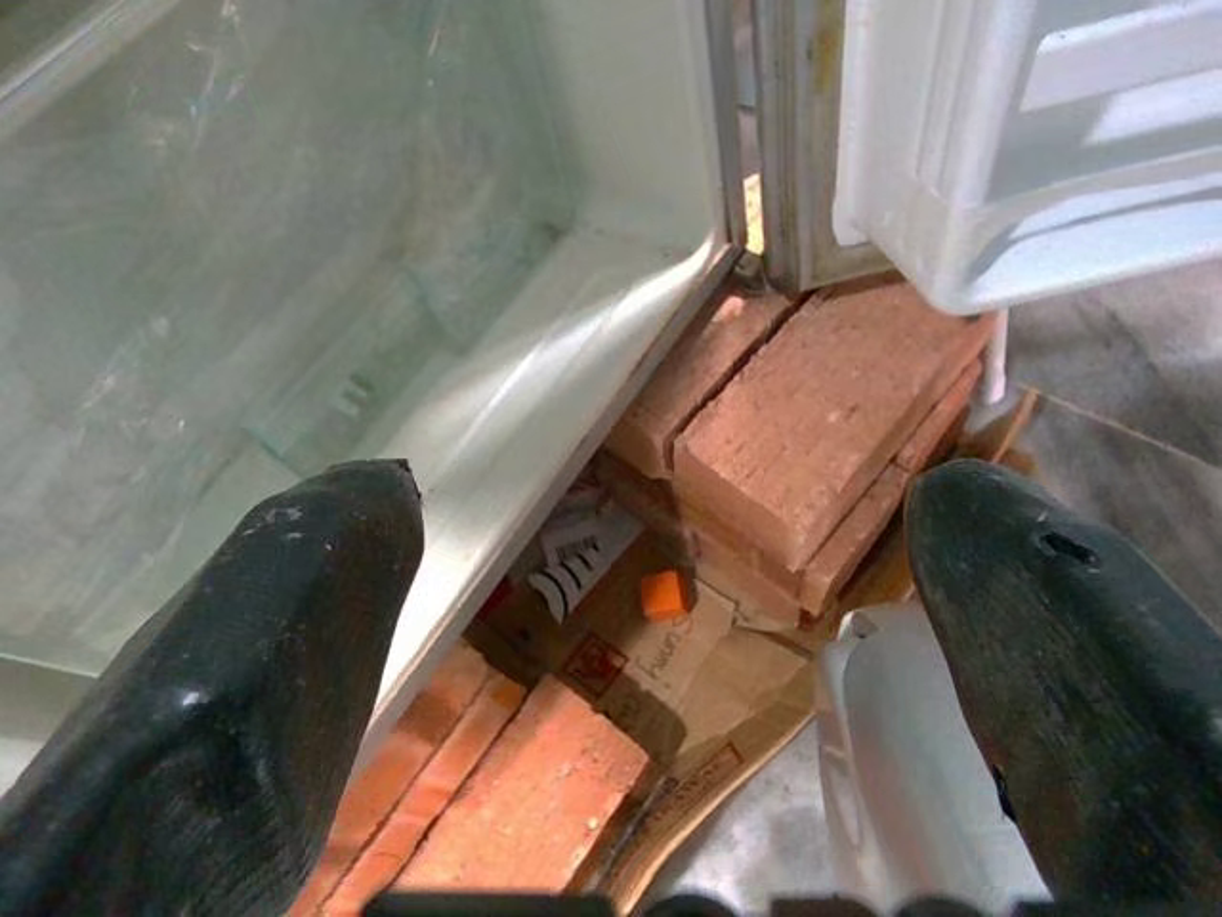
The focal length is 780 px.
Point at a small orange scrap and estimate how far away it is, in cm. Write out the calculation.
Location: (663, 597)
Opposite edges: (658, 574), (671, 620)
Size in pixels = √((671 - 658)² + (620 - 574)²) = 48 px
Physical size ≈ 3.6 cm
Distance = focal length × physical size / size in pixels = 780 × 3.6 / 48 = 58.5 cm
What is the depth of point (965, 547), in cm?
8.7
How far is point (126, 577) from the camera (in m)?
0.34
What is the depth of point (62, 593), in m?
0.32
